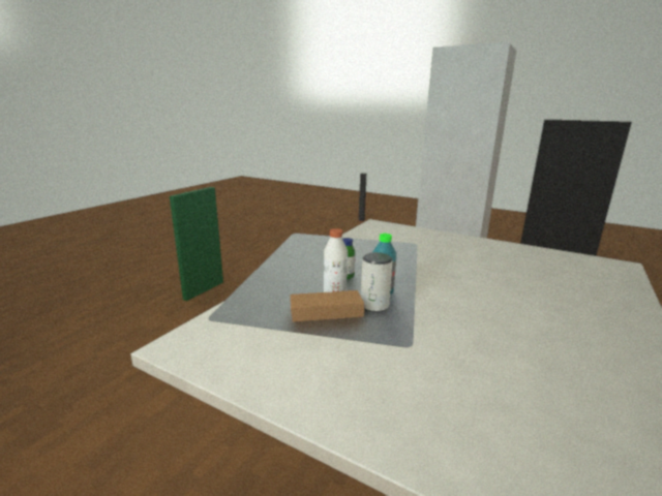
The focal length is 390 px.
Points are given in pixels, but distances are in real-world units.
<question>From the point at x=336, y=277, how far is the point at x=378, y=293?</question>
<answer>11.2 centimetres.</answer>
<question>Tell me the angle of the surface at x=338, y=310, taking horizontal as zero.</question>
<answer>90 deg.</answer>
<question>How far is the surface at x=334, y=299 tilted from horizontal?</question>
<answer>1 deg.</answer>
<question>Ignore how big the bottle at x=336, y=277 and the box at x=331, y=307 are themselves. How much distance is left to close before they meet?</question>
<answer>3.0 centimetres.</answer>
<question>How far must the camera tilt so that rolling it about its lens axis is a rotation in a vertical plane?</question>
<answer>20 deg.</answer>
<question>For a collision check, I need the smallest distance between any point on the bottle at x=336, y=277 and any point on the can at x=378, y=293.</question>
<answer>4.9 centimetres.</answer>
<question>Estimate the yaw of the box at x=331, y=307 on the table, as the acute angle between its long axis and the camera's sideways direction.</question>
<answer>9 deg.</answer>
